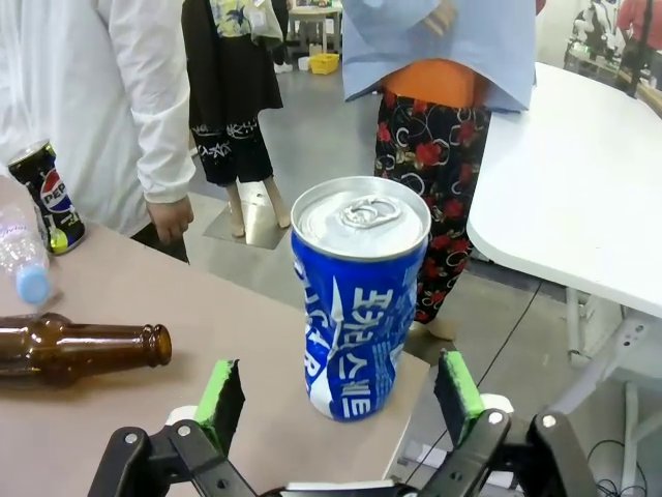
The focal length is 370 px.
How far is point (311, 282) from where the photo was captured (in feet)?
0.452

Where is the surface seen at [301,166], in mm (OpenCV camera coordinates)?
(-180, -552, 2227)

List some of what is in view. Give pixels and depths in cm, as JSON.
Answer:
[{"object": "dark can", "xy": [47, 196], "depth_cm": 28.2}, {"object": "blue can", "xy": [359, 301], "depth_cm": 13.3}]

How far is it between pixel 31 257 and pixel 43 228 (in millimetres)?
51

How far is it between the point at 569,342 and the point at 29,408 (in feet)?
5.110

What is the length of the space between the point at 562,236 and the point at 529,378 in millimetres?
1024

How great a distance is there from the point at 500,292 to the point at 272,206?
45.89 inches

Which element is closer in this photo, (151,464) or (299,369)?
(151,464)

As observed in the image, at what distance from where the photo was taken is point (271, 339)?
9.74 inches

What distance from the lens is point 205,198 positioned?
6.471 feet

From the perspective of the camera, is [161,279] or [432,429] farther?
[432,429]

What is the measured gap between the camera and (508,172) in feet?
1.364

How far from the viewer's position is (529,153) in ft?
1.500

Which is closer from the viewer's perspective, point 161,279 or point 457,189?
point 161,279

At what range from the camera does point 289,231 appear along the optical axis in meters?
1.737

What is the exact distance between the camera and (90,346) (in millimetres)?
194

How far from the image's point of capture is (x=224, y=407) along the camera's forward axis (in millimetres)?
114

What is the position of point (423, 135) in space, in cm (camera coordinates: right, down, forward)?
(16.4, -21.6, 62.7)
